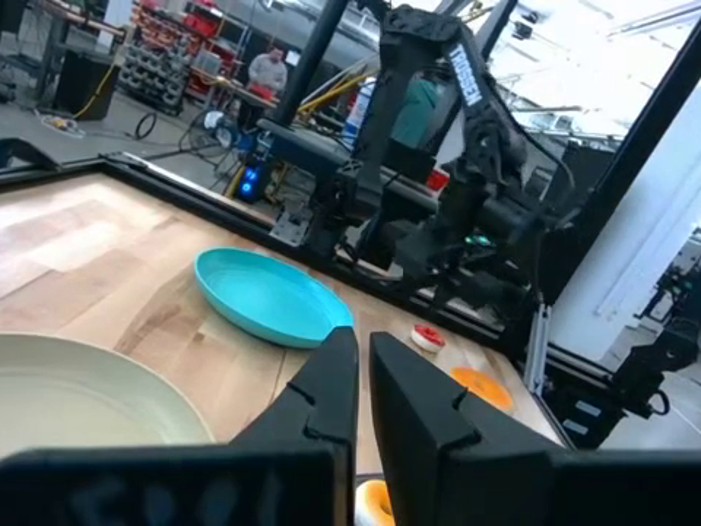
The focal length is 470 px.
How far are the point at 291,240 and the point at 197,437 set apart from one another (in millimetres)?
424

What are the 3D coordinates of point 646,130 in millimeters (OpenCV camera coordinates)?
(409, -183, 674)

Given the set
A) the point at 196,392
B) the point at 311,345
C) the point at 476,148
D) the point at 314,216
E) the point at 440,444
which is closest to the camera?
the point at 440,444

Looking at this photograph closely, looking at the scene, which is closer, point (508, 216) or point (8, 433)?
point (8, 433)

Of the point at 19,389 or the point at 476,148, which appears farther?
the point at 476,148

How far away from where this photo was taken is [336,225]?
27.30 inches

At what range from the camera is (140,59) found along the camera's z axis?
3.672 metres

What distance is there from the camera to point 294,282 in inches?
21.57

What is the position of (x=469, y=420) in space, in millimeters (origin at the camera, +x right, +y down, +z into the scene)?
(16, 22, 66)

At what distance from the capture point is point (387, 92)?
634 mm

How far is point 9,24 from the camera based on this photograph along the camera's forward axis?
3145mm

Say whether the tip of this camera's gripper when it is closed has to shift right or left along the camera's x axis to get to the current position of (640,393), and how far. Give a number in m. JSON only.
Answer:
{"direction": "right", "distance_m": 0.455}

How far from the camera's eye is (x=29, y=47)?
3.360 metres

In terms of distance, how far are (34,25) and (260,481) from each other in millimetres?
4402

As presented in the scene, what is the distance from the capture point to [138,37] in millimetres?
3619

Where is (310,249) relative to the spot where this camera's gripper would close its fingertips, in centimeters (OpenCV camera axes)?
(-6.4, -4.0, 58.3)

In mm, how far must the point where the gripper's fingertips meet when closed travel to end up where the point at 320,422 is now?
47

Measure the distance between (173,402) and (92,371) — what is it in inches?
2.07

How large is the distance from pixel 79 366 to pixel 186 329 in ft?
0.299

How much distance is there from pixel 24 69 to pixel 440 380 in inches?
159.44

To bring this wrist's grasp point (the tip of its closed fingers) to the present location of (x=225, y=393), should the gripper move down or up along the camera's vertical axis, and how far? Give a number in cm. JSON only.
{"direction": "down", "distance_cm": 7.0}

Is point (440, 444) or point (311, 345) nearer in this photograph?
point (440, 444)

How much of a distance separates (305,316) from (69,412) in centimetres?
27.0

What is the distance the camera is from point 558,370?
769 millimetres

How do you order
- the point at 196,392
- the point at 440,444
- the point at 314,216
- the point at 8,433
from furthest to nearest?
1. the point at 314,216
2. the point at 196,392
3. the point at 8,433
4. the point at 440,444

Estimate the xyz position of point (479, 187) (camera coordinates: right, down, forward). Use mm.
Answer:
(153, -90, 574)

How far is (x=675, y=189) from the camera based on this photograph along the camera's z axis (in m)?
2.641
